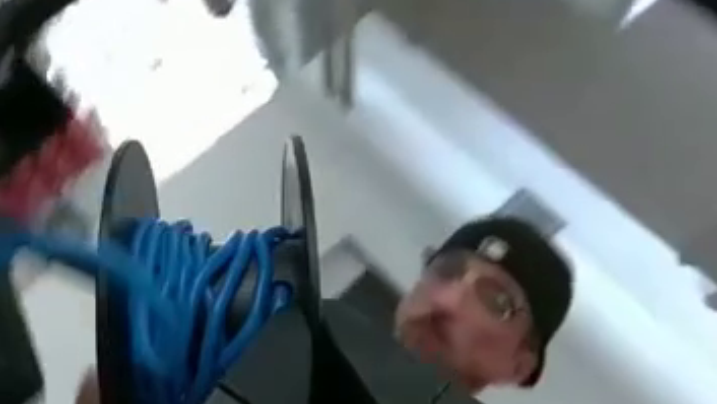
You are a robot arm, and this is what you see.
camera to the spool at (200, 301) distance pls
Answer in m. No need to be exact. 0.11
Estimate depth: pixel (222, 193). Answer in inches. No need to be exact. 144
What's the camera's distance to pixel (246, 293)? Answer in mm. 115
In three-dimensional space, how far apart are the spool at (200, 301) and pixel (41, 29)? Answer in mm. 504
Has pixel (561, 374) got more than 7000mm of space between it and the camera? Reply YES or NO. NO.
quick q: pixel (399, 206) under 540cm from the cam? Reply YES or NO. YES.
